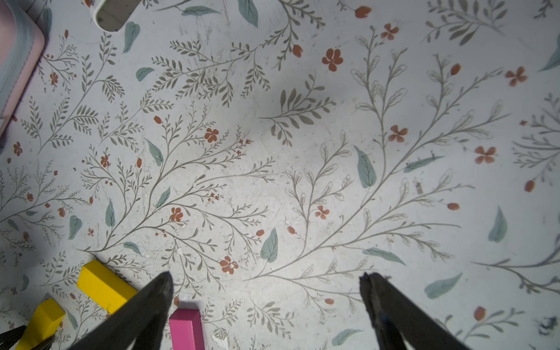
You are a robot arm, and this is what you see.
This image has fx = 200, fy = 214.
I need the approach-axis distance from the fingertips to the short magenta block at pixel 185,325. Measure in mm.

53 millimetres along the approach axis.

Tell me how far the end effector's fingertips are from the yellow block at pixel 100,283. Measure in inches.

It measures 9.5 inches.

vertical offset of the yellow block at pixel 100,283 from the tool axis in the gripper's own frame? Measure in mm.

Go 117 millimetres down.

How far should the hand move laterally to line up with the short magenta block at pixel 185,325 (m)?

Best guess: 0.091 metres to the left.

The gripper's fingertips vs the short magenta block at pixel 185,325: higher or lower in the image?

In the image, the gripper's fingertips appear higher than the short magenta block at pixel 185,325.

